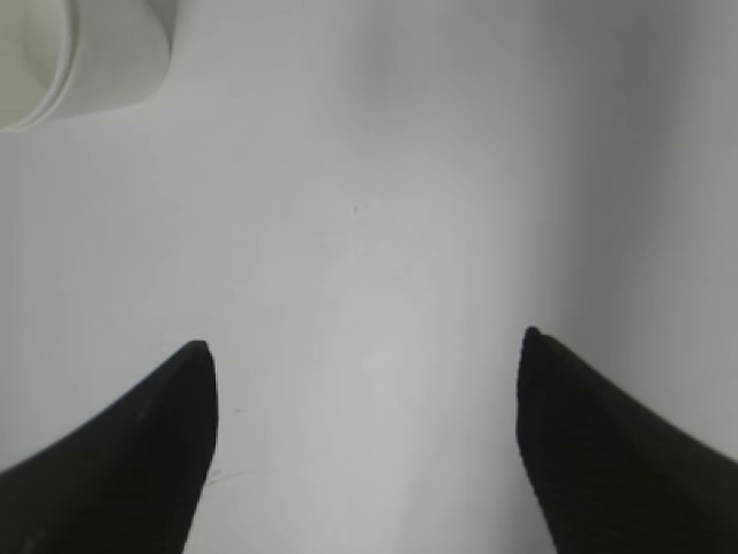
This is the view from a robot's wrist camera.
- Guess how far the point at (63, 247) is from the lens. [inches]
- 11.4 in
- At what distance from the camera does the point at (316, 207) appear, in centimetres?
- 26.8 cm
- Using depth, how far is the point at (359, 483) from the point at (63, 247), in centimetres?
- 19.5 cm
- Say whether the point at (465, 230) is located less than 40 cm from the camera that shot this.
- yes
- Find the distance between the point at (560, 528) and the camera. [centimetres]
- 10.0 cm
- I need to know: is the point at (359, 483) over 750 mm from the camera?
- no
